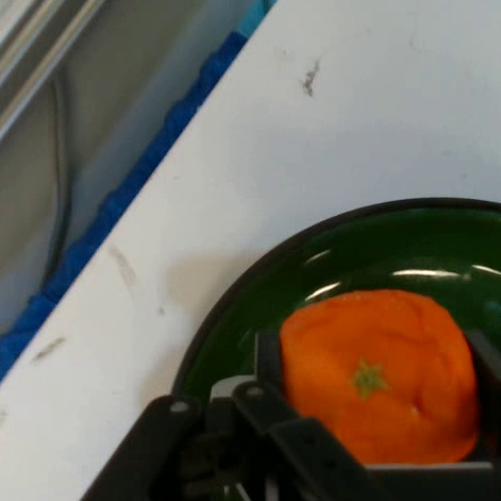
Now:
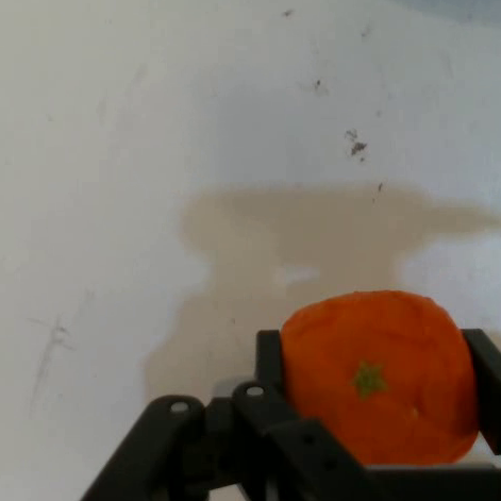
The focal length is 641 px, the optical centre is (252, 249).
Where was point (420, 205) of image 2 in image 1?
out of view
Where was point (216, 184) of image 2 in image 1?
out of view
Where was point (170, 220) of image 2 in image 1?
out of view
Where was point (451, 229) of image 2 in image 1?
out of view
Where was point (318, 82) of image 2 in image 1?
out of view
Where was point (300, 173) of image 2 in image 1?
out of view
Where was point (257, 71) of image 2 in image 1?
out of view
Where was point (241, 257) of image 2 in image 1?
out of view
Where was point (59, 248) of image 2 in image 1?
out of view
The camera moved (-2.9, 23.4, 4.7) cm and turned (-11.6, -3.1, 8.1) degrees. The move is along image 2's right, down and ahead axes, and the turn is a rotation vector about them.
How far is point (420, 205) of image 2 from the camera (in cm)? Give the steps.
In image 1: out of view, so can't triangulate
Depth ≈ 24.0 cm
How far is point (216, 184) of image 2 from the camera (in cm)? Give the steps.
In image 1: out of view, so can't triangulate
Depth ≈ 25.9 cm
